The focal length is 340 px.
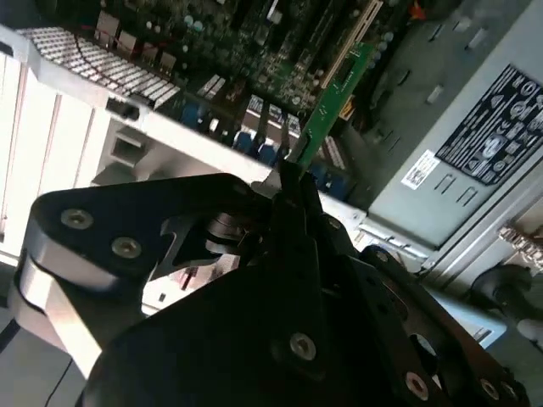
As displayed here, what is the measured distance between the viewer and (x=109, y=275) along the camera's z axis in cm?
6.8

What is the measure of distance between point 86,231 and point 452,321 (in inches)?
4.11

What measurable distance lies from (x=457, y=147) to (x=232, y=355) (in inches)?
8.10

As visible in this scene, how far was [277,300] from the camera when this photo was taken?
7.4cm

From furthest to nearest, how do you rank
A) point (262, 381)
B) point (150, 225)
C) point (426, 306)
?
1. point (426, 306)
2. point (150, 225)
3. point (262, 381)

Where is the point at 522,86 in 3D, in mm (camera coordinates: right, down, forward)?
(147, -67, 193)

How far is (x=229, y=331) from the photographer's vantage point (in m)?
0.069

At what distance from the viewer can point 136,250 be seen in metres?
0.075

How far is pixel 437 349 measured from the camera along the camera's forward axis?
3.87 inches

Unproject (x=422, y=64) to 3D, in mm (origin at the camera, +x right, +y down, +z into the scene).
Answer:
(118, -106, 257)

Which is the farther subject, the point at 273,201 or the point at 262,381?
the point at 273,201

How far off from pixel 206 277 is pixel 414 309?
404mm

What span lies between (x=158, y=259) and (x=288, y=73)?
0.295 m

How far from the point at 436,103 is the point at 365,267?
0.162m

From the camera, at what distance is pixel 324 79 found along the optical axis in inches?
12.78

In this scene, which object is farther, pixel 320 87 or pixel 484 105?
pixel 320 87

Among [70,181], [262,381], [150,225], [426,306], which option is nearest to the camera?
[262,381]

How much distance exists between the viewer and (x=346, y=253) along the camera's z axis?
0.116m

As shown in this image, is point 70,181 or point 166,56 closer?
point 166,56

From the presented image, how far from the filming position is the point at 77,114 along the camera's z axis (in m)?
0.377

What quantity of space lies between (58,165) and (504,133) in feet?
1.491

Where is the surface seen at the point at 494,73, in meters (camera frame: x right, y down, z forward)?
(0.129, -0.073, 0.191)

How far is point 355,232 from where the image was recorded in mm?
251
